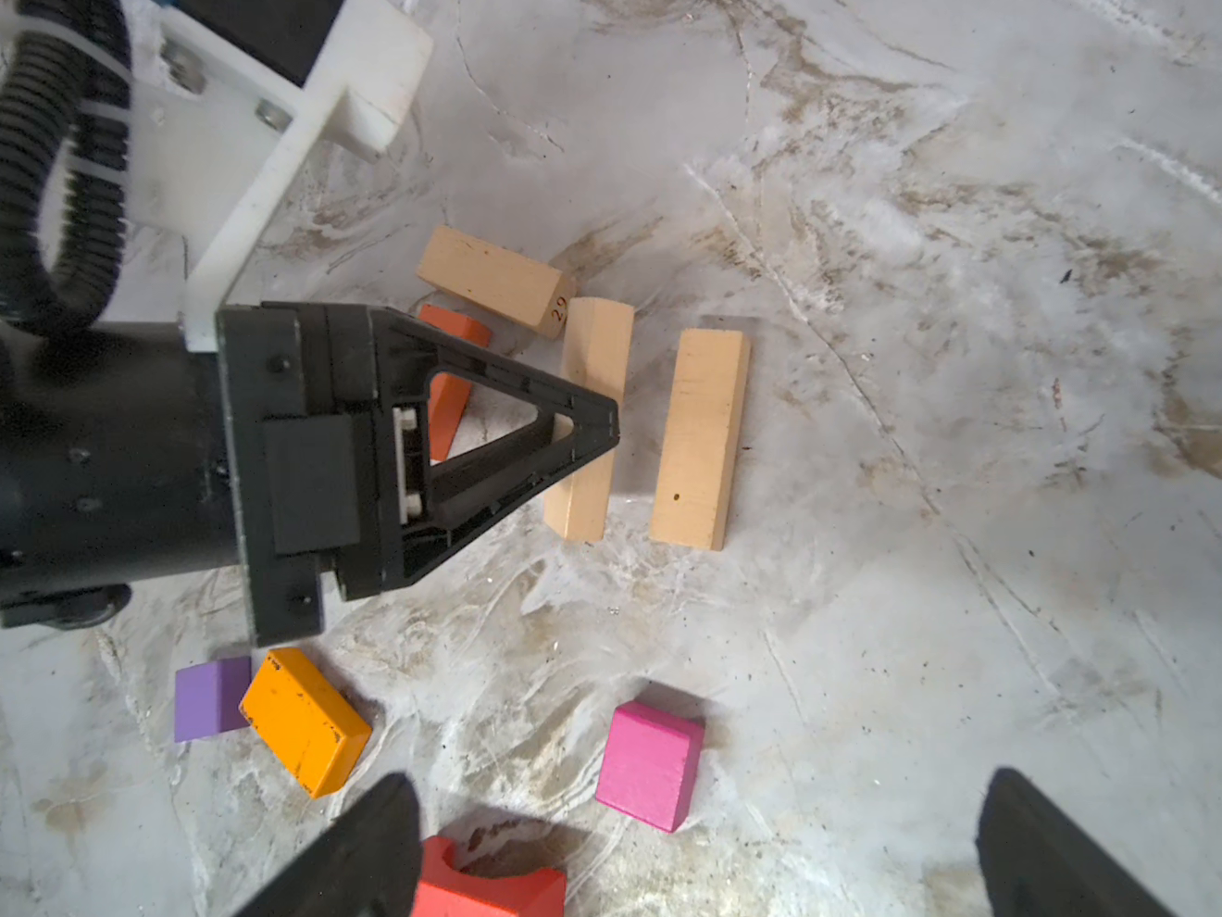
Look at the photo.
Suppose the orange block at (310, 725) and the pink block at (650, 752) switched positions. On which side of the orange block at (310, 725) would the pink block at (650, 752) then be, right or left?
Left.

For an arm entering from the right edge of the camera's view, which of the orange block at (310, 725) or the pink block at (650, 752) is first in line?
The pink block.

